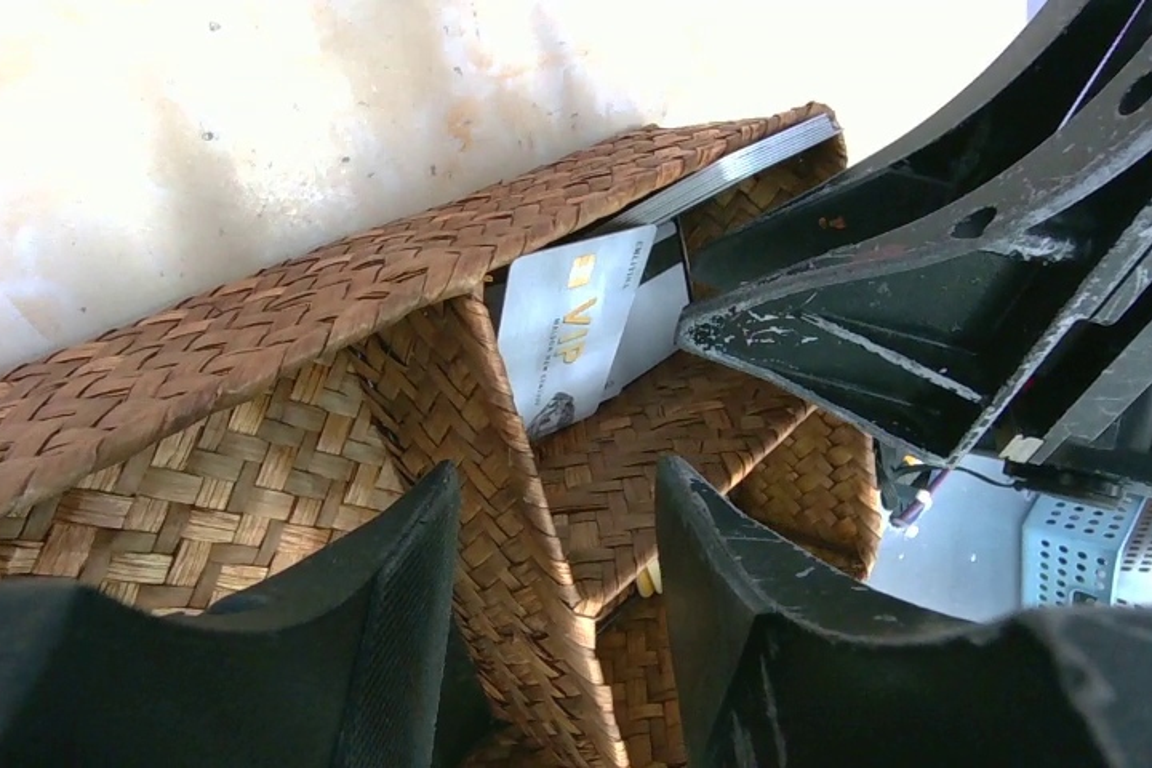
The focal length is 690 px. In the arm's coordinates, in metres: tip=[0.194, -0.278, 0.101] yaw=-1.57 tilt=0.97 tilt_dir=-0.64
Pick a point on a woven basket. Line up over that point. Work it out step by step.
Woven basket: pixel (10, 471)
Going straight down, the gripper lands at: (509, 457)
Error right in the image ≈ -0.092 m
Error up in the image ≈ 0.013 m (as if seen from straight overhead; perspective puts the point's pixel below the landing spot)
Image right, in the arm's axes = (cos(yaw), sin(yaw)) = (cos(-1.57), sin(-1.57)) = (0.001, -1.000)
Image up, in the arm's axes = (-sin(yaw), cos(yaw)) = (1.000, 0.001)
Move = error right × image right + error up × image up = -0.092 × (0.001, -1.000) + 0.013 × (1.000, 0.001) = (0.013, 0.092) m
Target = tip + move = (0.194, -0.278) + (0.013, 0.092) = (0.207, -0.186) m
Length of the move = √(0.013² + 0.092²) = 0.093 m
Already lined up (within 0.02 m)? 0.093 ≥ 0.02, so no
